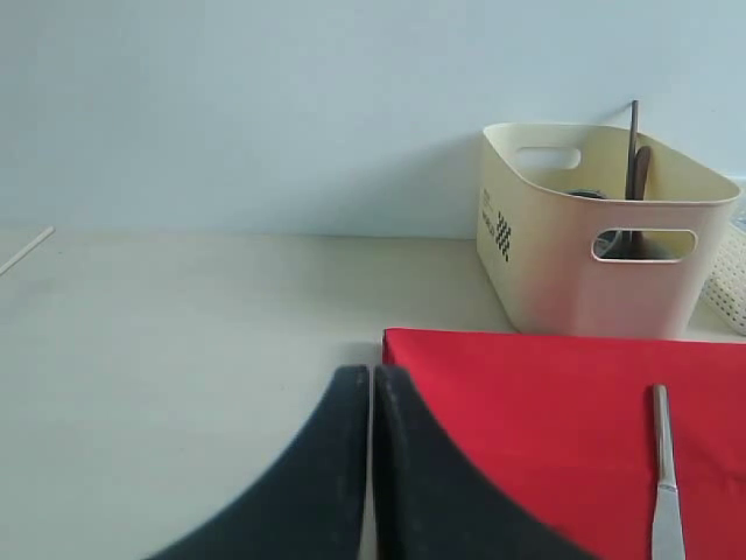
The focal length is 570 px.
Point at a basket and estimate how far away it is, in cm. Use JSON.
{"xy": [537, 232], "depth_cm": 46.6}
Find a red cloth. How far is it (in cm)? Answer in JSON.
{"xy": [550, 413], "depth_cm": 38.6}
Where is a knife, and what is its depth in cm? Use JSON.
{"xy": [667, 518], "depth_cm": 32.9}
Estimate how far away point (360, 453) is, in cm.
8.5
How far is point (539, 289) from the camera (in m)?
0.481
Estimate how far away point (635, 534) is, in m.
0.318
